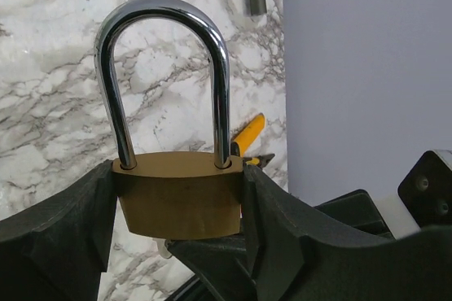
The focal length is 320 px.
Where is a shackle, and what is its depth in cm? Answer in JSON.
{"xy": [162, 6], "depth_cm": 10.2}
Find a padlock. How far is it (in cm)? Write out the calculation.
Position in the image: (177, 205)
Endpoints: (112, 126), (229, 110)
Apparent size = √((229 − 112)² + (126 − 110)²) = 118 px
Actual size ≈ 4.7 cm
Distance from the camera = focal length × actual size ÷ apparent size = 320 × 4.7 ÷ 118 = 12.7 cm
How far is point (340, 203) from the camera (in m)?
0.195
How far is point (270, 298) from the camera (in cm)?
8.6
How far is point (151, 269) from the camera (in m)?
0.438
